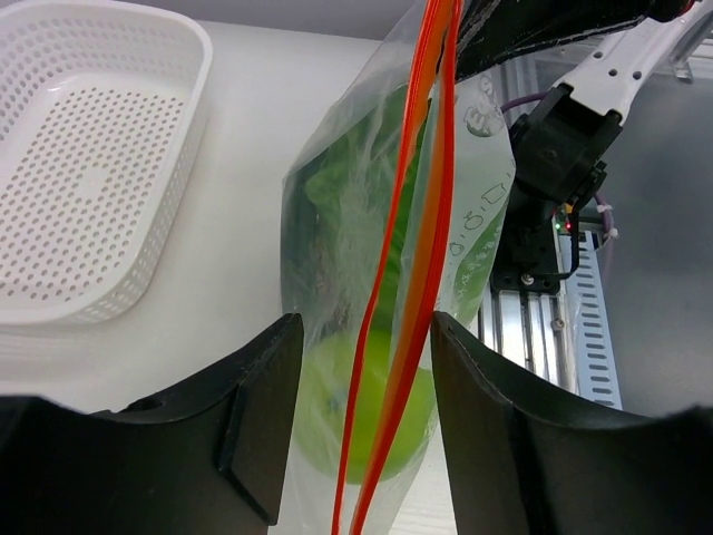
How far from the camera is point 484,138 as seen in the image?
0.16 m

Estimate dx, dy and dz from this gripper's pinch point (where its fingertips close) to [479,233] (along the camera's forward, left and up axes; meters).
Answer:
(0.028, -0.047, 0.033)

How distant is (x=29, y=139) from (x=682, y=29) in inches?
25.57

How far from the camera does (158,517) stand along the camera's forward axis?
57 mm

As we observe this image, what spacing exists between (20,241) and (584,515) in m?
0.52

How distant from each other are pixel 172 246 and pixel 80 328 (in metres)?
0.11

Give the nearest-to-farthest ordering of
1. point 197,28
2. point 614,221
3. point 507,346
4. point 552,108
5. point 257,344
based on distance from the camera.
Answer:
point 257,344
point 552,108
point 507,346
point 197,28
point 614,221

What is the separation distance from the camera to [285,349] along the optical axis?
118mm

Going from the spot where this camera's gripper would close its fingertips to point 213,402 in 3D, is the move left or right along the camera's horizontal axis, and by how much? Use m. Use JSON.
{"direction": "left", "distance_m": 0.026}

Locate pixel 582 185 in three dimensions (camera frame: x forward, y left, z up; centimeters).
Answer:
(35.9, -18.3, 6.9)

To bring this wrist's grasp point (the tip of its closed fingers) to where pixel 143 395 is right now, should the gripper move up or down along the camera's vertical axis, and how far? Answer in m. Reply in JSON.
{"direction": "down", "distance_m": 0.091}

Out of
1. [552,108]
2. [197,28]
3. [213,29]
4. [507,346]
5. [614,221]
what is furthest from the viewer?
[213,29]

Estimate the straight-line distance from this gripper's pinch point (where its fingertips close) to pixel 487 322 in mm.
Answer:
304

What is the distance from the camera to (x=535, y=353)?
0.41 meters

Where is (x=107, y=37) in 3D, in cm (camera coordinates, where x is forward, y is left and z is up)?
(48.6, 28.8, 26.1)

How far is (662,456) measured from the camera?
3.7 cm

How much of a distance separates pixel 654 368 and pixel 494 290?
16.9cm

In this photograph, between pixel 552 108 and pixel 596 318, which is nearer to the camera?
pixel 552 108

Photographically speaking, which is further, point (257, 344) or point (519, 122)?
point (519, 122)

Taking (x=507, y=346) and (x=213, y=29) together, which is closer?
(x=507, y=346)

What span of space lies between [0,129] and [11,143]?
0.050ft

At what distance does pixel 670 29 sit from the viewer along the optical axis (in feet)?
1.18

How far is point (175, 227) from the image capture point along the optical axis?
44.4cm

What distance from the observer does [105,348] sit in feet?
1.27

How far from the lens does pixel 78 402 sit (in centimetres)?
36.7

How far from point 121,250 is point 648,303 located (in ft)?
1.76

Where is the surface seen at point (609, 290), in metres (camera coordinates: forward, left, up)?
(0.451, -0.259, -0.023)
